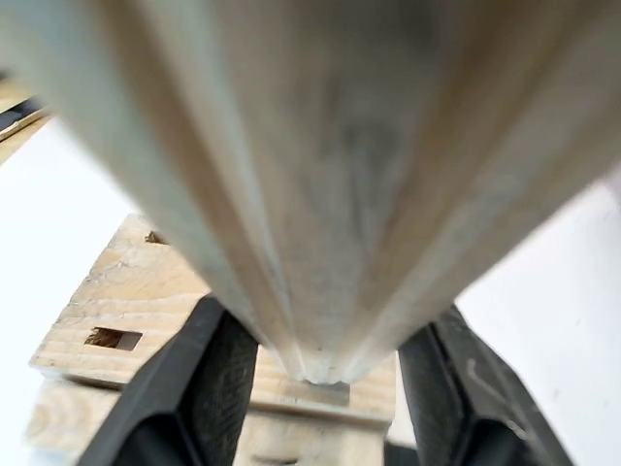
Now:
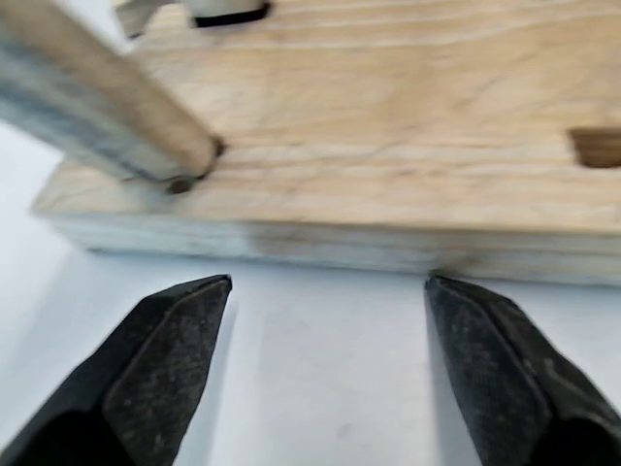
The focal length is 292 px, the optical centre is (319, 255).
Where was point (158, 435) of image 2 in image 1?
on the gripper
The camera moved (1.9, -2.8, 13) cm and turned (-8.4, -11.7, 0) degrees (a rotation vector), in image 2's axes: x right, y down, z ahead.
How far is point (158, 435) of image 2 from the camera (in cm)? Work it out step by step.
In image 1: it moves with the camera, so can't triangulate
Estimated depth: about 5.9 cm
